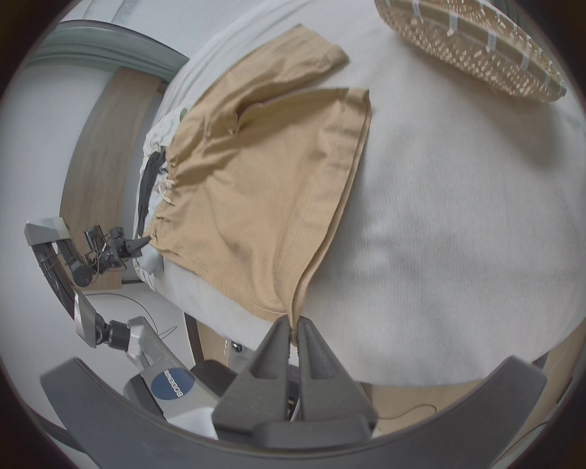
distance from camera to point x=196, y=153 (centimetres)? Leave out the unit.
24.9
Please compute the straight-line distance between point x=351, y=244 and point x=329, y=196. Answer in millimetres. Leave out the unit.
48
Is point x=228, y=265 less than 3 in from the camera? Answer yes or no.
No.
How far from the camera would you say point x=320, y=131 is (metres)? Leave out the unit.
0.133
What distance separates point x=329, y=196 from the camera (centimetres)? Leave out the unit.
12.5
